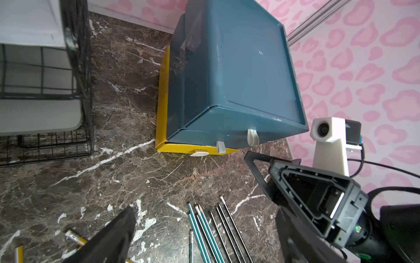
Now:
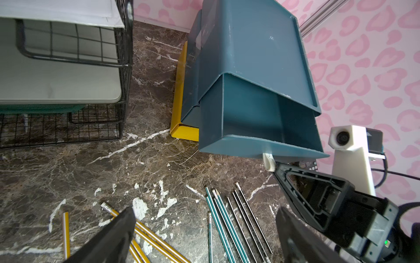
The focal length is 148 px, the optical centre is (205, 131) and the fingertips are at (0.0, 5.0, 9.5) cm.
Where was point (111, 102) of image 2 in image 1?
[68, 130]
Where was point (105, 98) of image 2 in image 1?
[60, 127]
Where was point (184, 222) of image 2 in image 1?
[164, 243]
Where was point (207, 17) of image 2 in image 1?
[191, 26]
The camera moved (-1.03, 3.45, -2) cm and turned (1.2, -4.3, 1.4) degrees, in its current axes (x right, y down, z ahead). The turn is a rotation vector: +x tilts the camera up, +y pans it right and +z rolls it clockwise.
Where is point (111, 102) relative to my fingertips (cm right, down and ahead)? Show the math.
Match in image 1: (68, 130)
Lens distortion: small
Corrected for the turn = (68, 130) rotated by (-1.2, 4.3, -1.4) degrees = (87, 136)
Disparity in y = 136 − 102 = 34 px
Pixels from centre = 136 − 131 = 5 px
Depth = (focal length × move down − pixels from centre × move ahead) / disparity = (148 × 3.45 − 5 × (-2)) / 34 = (510.6 − (-10)) / 34 = 520.6 / 34 = 15.3 cm
Right of the camera ≈ -9.7 cm
Down from the camera ≈ -2.8 cm
From the fingertips = (right, down, depth) − fingertips = (-9.7, -2.8, 15.3) − (0.0, 5.0, 9.5) = (-9.7, -7.8, 5.8) cm
Is that point where the fingertips would close? no
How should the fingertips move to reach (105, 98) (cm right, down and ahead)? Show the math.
Match in image 1: (60, 127)
Lens distortion: small
Corrected for the turn = (60, 127) rotated by (-1.2, 4.3, -1.4) degrees = (80, 133)
Disparity in y = 133 − 98 = 35 px
Pixels from centre = 133 − 131 = 2 px
Depth = (focal length × move down − pixels from centre × move ahead) / disparity = (148 × 3.45 − 2 × (-2)) / 35 = (510.6 − (-4)) / 35 = 514.6 / 35 = 14.7 cm
Right of the camera ≈ -10.0 cm
Down from the camera ≈ -3.0 cm
From the fingertips = (right, down, depth) − fingertips = (-10.0, -3.0, 14.7) − (0.0, 5.0, 9.5) = (-10.0, -8.0, 5.2) cm
Is that point where the fingertips would close? no
